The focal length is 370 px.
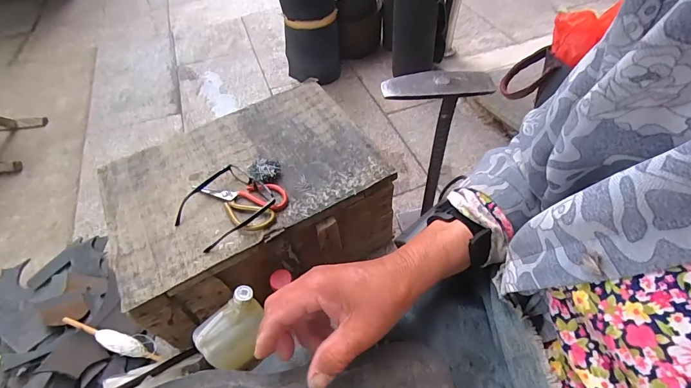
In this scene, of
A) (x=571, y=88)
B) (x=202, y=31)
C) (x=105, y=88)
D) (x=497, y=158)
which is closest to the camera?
(x=571, y=88)

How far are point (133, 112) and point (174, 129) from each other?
168mm

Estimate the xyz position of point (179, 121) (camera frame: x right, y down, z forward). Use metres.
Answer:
(-0.515, -0.227, 1.137)

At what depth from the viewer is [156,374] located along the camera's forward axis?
1.949 ft

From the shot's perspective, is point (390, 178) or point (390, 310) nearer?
point (390, 310)

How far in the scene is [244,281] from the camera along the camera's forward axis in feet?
2.096

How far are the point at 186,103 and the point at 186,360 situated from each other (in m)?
0.821

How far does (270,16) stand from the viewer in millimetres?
1336

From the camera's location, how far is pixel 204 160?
71.3 cm

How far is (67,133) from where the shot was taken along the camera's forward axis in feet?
3.617

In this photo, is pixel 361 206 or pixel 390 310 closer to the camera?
pixel 390 310

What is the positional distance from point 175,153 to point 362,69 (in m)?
0.681

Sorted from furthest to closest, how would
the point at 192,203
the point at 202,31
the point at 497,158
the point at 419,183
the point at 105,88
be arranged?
the point at 202,31, the point at 105,88, the point at 419,183, the point at 192,203, the point at 497,158

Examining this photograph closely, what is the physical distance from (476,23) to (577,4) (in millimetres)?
395

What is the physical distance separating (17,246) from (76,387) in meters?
0.436

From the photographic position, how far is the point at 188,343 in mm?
673

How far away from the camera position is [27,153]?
104.5 centimetres

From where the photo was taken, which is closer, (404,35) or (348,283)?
(348,283)

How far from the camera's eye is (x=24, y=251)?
85.7 cm

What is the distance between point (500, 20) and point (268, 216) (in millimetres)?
1123

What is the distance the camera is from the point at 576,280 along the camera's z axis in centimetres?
20.1

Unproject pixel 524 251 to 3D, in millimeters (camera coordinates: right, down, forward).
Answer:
(115, 37, 236)

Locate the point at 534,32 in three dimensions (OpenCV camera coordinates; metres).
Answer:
(0.629, -0.537, 1.215)
